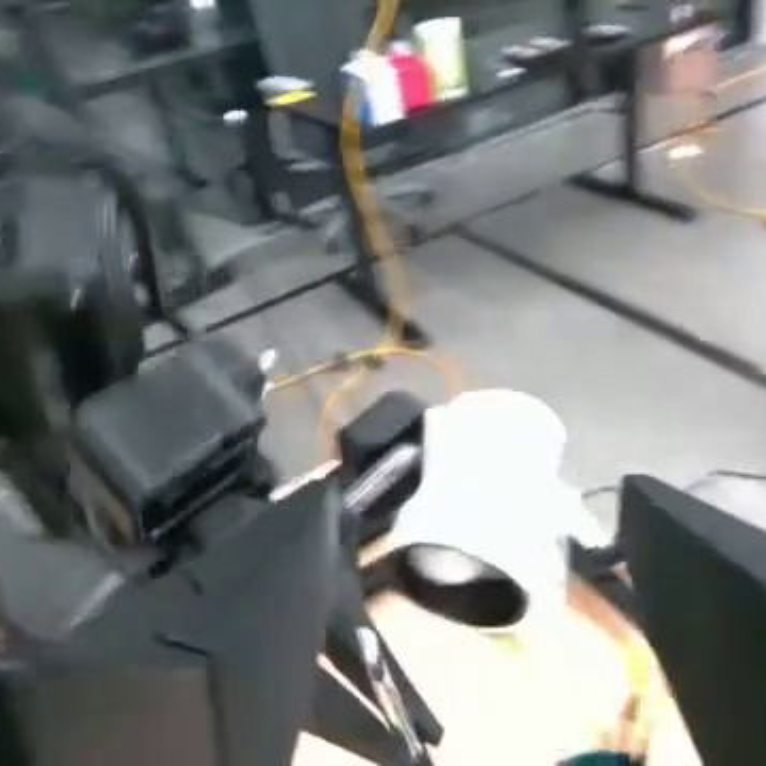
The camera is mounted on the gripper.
- The gripper tips — how far from the large white roll at (488, 488)? Use cm. A rough figure will do. Spell it out.
- thirty-seven centimetres
